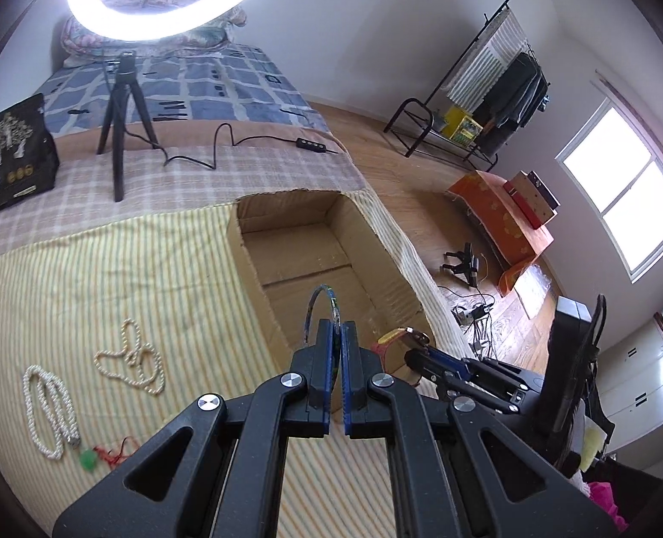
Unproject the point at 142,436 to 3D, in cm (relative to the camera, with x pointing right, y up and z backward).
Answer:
(-16.9, -15.2, -15.3)

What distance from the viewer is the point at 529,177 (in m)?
1.389

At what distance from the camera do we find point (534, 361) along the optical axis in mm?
1103

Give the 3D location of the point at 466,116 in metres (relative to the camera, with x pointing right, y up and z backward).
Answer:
(1.056, 1.185, -1.618)

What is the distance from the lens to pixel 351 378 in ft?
0.260

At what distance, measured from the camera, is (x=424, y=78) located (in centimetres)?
162.3

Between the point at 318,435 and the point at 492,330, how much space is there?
123.6 centimetres

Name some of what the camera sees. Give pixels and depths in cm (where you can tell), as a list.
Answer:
- thin dark blue bangle [319,301]
- white pearl necklace [45,412]
- open cardboard box [248,265]: 23.9 cm
- cream bead necklace [135,368]

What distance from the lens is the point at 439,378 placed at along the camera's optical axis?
0.596ft

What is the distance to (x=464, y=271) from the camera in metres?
1.053

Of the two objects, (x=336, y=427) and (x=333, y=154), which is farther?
(x=333, y=154)

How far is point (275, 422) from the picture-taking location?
60mm

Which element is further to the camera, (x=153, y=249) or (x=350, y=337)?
(x=153, y=249)

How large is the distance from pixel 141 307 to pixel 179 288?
0.165 feet

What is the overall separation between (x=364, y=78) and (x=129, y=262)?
1.908 m

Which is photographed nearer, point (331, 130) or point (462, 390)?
point (462, 390)

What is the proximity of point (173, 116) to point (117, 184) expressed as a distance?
26.8cm

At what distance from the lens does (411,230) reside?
3.764 ft
